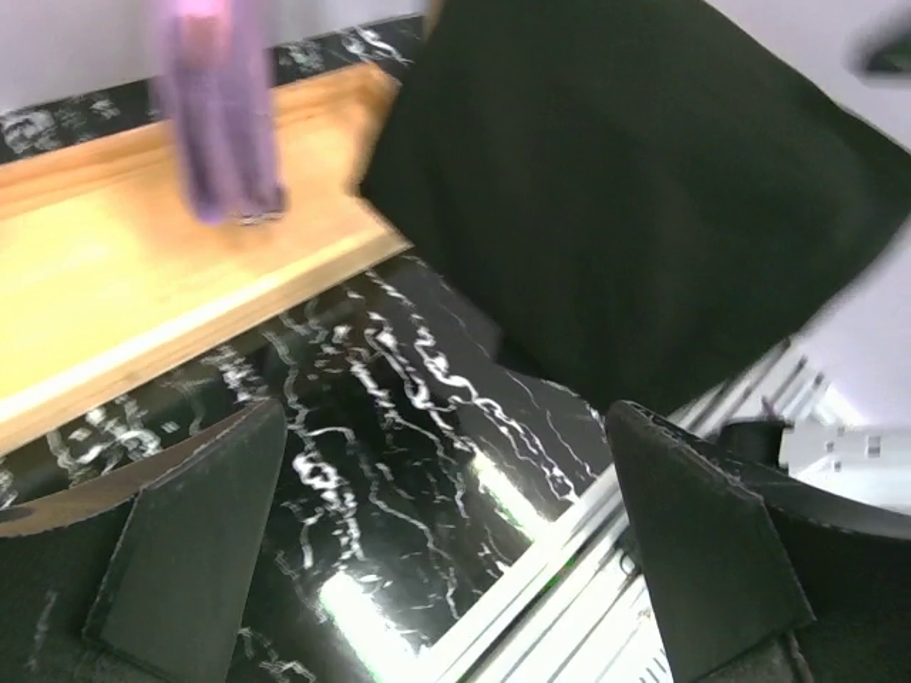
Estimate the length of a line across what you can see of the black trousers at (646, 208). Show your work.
True span ~ 24.2 cm
Opposite edges: (426, 45), (803, 325)
Span in the image = sqrt((803 - 426)**2 + (325 - 45)**2) = 470 px
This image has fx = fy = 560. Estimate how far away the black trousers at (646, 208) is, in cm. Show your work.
Depth = focal length * true span / span in the image = 560 * 24.2 / 470 = 28.8 cm
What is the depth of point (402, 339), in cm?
59.9
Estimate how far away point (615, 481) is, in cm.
58.6
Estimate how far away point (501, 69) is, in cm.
28.9
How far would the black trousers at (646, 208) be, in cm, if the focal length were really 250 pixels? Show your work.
Depth = focal length * true span / span in the image = 250 * 24.2 / 470 = 12.9 cm
